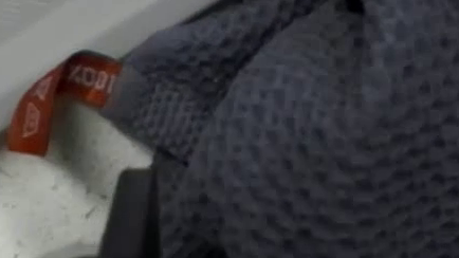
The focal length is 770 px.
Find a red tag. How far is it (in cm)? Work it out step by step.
Position in the image: (84, 76)
Edge pixels: (7, 145), (111, 59)
Size in the image = √((111 - 7)² + (145 - 59)²) = 135 px
Physical size ≈ 3.6 cm
Distance from the camera = focal length · physical size / size in the image = 770 · 3.6 / 135 = 20.5 cm
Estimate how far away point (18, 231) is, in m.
0.248
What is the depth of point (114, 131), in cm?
23.8
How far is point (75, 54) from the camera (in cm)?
21.0
